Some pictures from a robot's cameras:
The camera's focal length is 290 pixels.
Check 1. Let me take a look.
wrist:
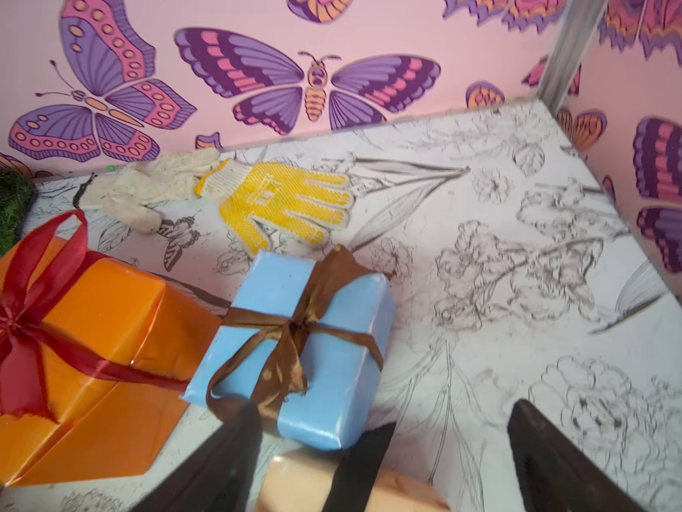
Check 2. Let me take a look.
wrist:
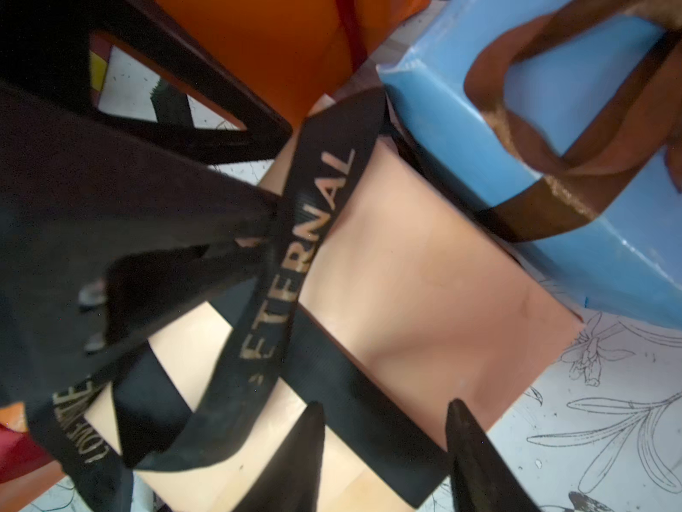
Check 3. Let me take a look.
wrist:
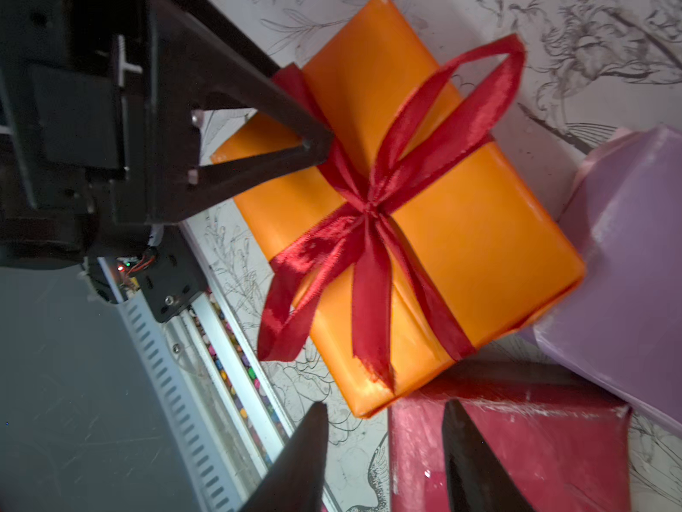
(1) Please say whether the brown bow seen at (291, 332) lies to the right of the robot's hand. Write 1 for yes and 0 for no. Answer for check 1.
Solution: 0
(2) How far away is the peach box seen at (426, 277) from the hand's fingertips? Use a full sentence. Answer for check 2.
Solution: The distance from the fingertips to the peach box seen at (426, 277) is 4.7cm.
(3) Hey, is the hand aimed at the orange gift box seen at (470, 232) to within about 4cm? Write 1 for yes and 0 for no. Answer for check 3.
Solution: 0
